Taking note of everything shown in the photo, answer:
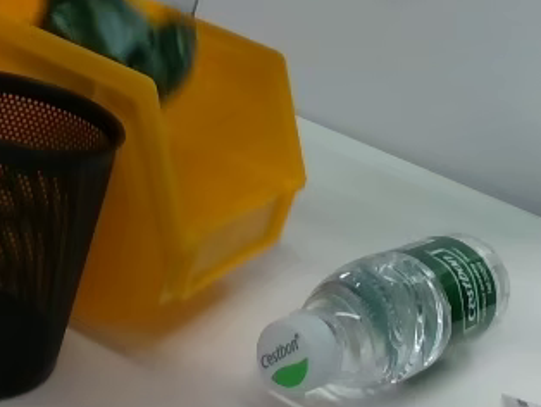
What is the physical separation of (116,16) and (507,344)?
0.288m

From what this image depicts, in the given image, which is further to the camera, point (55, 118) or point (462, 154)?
point (462, 154)

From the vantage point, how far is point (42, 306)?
1.322ft

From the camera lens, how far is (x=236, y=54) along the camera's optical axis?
54.8 centimetres

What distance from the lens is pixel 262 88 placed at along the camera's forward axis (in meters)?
0.546

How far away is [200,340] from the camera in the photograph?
1.621ft

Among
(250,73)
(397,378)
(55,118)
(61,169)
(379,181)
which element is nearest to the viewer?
(61,169)

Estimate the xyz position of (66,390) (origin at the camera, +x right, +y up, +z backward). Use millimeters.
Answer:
(-80, -73, -424)

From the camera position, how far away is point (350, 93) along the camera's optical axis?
89.6 centimetres

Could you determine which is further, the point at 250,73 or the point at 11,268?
the point at 250,73

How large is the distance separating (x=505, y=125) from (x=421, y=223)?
0.165 metres

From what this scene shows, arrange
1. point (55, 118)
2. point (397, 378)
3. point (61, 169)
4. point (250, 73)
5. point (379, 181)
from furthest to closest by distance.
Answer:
point (379, 181), point (250, 73), point (397, 378), point (55, 118), point (61, 169)

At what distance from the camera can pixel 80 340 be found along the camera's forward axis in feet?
1.517

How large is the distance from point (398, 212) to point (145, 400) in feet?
1.174

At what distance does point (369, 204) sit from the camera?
2.463ft

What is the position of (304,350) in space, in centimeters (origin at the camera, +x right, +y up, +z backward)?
(1.4, -6.0, -43.1)

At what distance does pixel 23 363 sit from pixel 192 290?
0.087 metres

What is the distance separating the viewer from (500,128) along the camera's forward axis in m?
0.867

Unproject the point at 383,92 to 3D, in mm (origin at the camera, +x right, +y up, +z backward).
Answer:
(96, 95, -888)

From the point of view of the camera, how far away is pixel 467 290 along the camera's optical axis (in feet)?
1.692

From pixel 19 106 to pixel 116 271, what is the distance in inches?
3.22
